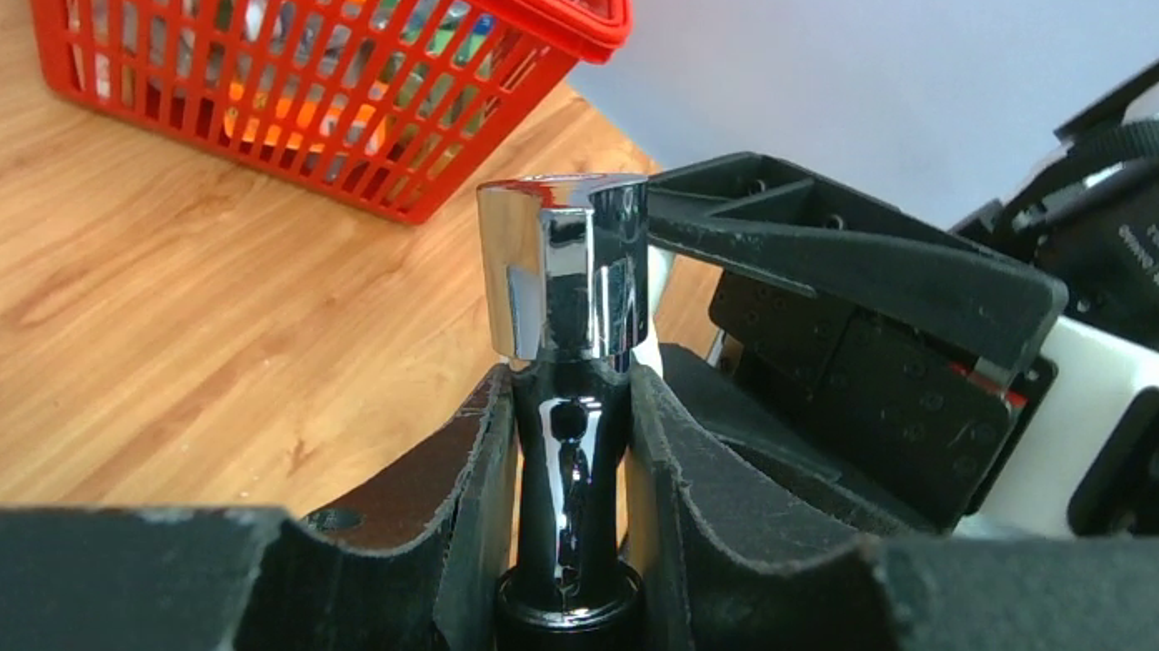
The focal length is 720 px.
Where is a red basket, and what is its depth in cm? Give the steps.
Pixel: (377, 122)
Endpoints: (40, 55), (610, 55)
Size in pixels = 610 - 40 = 570 px
Physical size ≈ 33.6 cm
Depth = focal length * physical size / size in pixels = 720 * 33.6 / 570 = 42.4 cm
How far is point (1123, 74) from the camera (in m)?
0.62
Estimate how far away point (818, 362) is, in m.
0.21
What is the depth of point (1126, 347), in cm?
17.3
